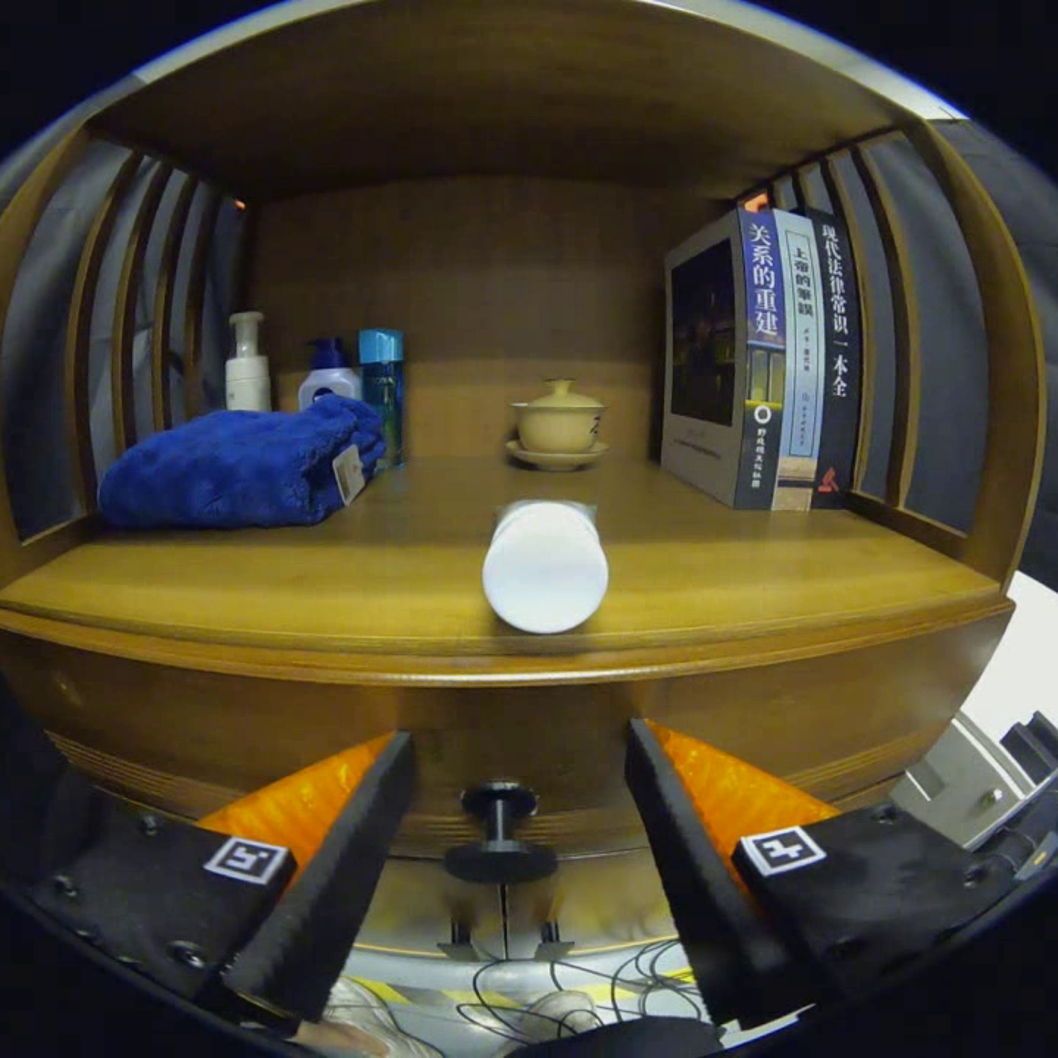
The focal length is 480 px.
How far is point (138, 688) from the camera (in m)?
0.14
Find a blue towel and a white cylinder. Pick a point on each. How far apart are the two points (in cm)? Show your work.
Blue towel: at (232, 472), depth ≈ 23.6 cm
White cylinder: at (545, 563), depth ≈ 13.9 cm
Gap across the image ≈ 17.9 cm
Depth gap = 23.6 - 13.9 = 9.7 cm
Straight-line distance = sqrt(gap across the image^2 + depth gap^2) = sqrt(17.9^2 + 9.7^2) = 20.4 cm
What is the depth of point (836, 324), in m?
0.25
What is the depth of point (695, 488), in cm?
36.3
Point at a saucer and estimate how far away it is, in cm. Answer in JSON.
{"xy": [553, 460], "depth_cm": 40.6}
